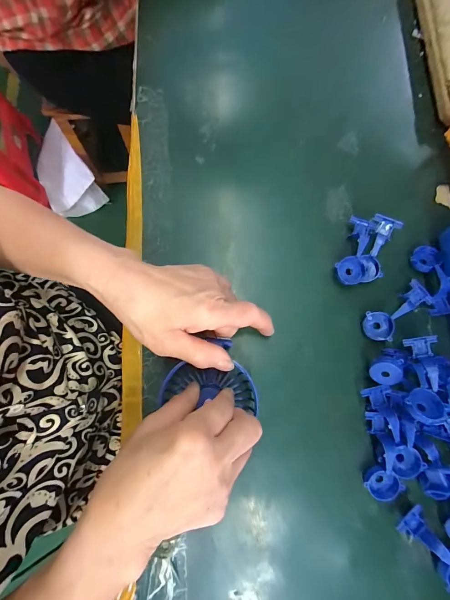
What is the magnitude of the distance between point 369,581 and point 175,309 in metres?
0.29

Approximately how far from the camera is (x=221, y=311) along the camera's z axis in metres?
0.24

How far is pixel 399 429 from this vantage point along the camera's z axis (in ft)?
0.88

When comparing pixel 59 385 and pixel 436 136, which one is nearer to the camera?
pixel 59 385

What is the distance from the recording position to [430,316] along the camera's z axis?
12.16 inches

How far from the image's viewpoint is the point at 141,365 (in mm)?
304

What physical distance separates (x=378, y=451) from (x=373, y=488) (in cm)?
3.7

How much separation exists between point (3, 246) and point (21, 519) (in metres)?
0.23

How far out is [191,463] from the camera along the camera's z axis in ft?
0.65

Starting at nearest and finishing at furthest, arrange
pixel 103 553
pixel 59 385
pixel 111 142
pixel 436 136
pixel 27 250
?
pixel 103 553 < pixel 27 250 < pixel 59 385 < pixel 436 136 < pixel 111 142

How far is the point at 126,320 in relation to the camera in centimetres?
24.1

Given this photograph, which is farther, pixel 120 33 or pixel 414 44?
pixel 120 33

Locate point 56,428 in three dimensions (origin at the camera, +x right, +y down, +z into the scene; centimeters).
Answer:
(-15.5, 11.9, 27.4)

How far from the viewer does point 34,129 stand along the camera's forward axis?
3.387 feet

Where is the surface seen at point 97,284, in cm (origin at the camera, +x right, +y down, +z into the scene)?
(-10.2, -1.2, 23.7)

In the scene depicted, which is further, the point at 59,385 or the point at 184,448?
the point at 59,385

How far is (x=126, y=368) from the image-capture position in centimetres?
30.1

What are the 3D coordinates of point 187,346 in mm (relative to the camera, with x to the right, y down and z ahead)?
(-31, 38, 246)

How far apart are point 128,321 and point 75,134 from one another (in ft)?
2.83

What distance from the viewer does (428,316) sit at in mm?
309

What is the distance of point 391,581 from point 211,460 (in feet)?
0.71

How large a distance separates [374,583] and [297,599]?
0.07m

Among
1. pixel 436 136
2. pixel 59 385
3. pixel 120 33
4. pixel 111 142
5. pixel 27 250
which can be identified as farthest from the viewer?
pixel 111 142
